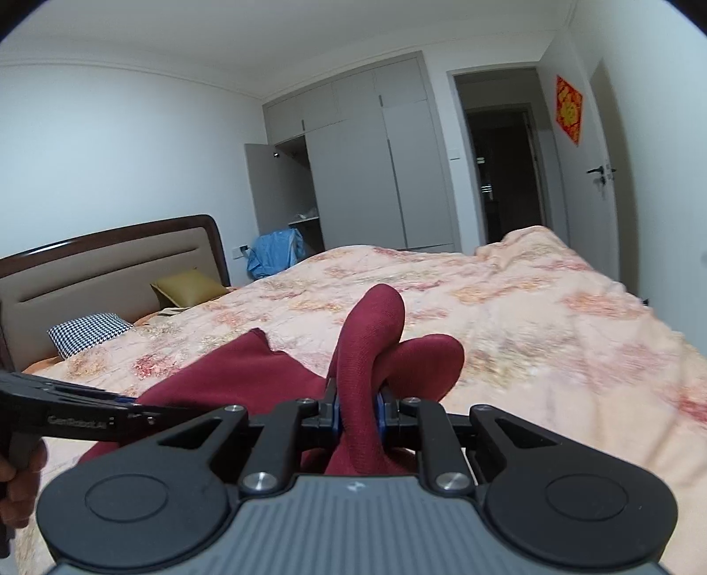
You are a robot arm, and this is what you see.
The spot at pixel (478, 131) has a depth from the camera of 3.54 m.
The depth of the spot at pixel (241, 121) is 2.73 m.
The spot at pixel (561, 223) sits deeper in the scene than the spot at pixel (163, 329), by 2.15 m.
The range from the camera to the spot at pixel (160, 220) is 1.86 m.
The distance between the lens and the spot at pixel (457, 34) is 2.04 m.
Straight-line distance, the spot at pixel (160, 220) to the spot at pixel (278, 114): 1.88 m.
